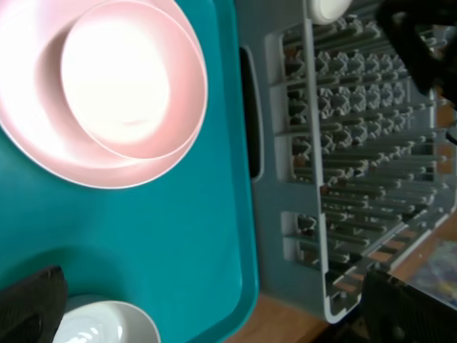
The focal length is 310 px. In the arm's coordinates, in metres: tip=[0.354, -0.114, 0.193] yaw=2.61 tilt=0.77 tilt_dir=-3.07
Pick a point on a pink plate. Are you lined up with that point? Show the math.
Pink plate: at (25, 27)
Where the gripper would land if it went straight down: (60, 202)
Error right in the picture ~ -0.025 m
Error up in the picture ~ 0.133 m
Picture right, in the arm's axes = (cos(yaw), sin(yaw)) = (cos(2.61), sin(2.61)) = (-0.862, 0.507)
Picture up, in the arm's axes = (-sin(yaw), cos(yaw)) = (-0.507, -0.862)
Move = error right * picture right + error up * picture up = -0.025 * (-0.862, 0.507) + 0.133 * (-0.507, -0.862) = (-0.046, -0.127) m
Target = tip + move = (0.354, -0.114) + (-0.046, -0.127) = (0.308, -0.241) m
Distance to move = sqrt((-0.046)**2 + (-0.127)**2) = 0.135 m
Lined up (within 0.02 m)? 0.135 >= 0.02, so no
